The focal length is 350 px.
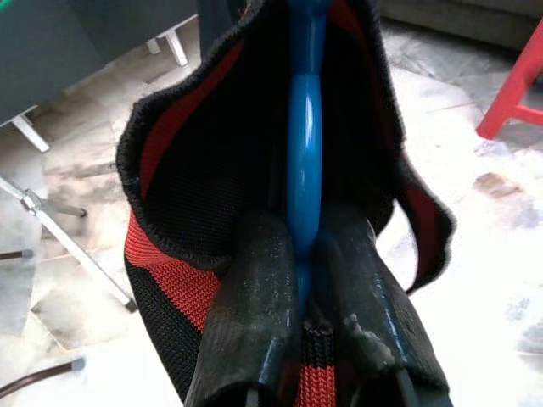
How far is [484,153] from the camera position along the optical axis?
1002mm

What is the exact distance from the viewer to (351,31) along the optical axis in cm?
8.1

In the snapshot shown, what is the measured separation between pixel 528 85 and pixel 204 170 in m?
1.078

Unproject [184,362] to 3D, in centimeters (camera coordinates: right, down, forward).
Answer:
(-2.5, 4.3, 9.3)

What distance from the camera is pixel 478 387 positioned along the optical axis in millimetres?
684

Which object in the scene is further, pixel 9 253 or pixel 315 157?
pixel 9 253

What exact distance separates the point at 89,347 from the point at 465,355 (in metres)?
0.876

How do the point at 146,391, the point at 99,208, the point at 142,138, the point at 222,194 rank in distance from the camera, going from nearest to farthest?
the point at 142,138
the point at 222,194
the point at 146,391
the point at 99,208

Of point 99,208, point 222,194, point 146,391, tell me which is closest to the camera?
point 222,194

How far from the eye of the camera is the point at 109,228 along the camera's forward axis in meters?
1.072

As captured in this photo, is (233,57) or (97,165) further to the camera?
(97,165)

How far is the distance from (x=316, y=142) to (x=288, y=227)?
0.021 meters

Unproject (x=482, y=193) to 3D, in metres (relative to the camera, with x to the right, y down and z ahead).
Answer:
(0.564, -0.028, 0.927)

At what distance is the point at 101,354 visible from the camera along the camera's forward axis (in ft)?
2.739

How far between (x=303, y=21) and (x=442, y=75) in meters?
1.378

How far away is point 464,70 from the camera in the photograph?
1.231m

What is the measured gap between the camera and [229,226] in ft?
0.323

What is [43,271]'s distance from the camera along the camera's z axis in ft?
3.328

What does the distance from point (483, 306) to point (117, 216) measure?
104.6 cm

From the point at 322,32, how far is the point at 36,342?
1.097 meters

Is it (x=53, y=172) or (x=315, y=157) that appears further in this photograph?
(x=53, y=172)

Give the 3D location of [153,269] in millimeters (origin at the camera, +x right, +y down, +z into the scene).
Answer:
(-35, 19, 99)

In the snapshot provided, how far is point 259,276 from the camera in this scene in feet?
0.206
